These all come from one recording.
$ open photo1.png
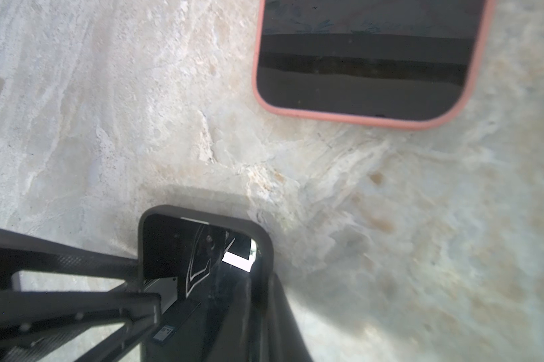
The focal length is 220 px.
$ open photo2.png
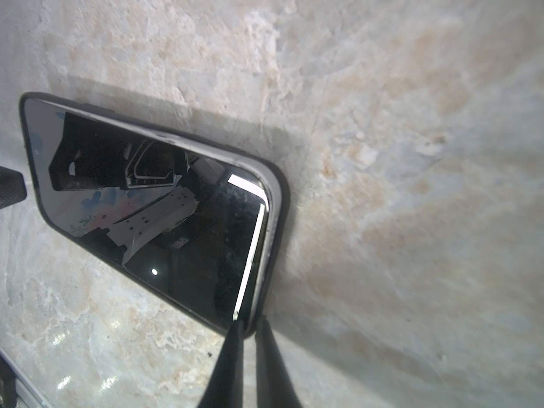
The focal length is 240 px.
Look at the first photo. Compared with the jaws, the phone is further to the right in the image.
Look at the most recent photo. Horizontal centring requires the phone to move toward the right.
